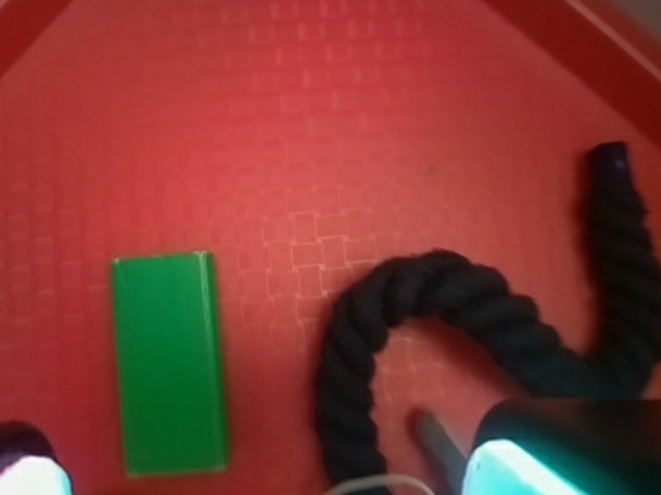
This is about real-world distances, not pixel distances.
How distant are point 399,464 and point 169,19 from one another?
0.537 feet

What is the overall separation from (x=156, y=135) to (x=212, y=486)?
113 millimetres

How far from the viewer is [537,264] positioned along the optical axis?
0.18 metres

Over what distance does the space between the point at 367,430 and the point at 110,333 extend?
0.08 metres

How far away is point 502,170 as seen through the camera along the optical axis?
18.2 cm

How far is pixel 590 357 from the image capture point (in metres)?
0.17

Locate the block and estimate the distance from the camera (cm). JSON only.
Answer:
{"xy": [167, 362], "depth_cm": 14.5}

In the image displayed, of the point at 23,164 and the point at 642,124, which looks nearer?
the point at 23,164

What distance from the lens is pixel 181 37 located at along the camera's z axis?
17.2 centimetres

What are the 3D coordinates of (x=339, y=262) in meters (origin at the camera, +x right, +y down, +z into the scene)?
(0.003, 0.005, 0.170)

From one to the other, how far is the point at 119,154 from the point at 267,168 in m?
0.05

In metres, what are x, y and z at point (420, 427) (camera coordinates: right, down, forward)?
(0.028, 0.055, 0.164)

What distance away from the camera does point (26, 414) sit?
0.489ft

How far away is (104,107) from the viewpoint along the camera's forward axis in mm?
165

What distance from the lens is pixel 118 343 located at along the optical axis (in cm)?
14.4

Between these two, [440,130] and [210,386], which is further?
[440,130]

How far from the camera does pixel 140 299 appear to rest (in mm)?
146
